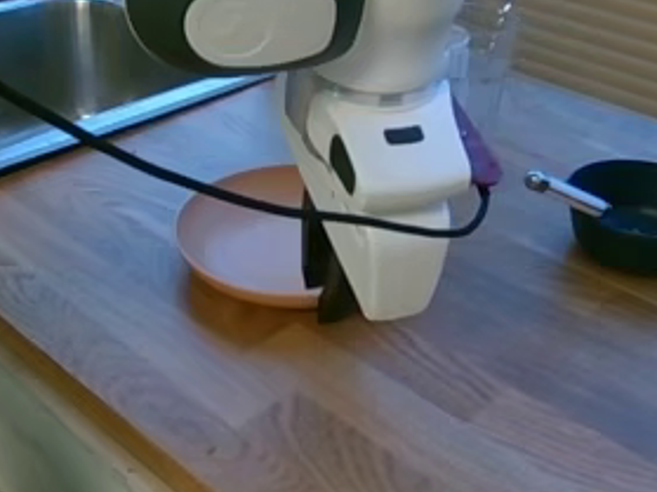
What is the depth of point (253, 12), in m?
0.414
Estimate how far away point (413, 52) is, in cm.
46.7
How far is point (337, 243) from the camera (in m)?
0.552
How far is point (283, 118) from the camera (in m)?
0.632
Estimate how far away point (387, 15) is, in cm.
44.3
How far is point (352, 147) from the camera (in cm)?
47.6
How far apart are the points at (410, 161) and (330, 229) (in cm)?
10.0
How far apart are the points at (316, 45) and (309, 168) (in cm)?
16.2
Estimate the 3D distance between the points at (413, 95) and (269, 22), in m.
0.100
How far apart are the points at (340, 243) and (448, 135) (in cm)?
9.8
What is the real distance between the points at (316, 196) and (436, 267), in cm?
10.9
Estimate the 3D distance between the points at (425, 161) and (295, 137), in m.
0.151
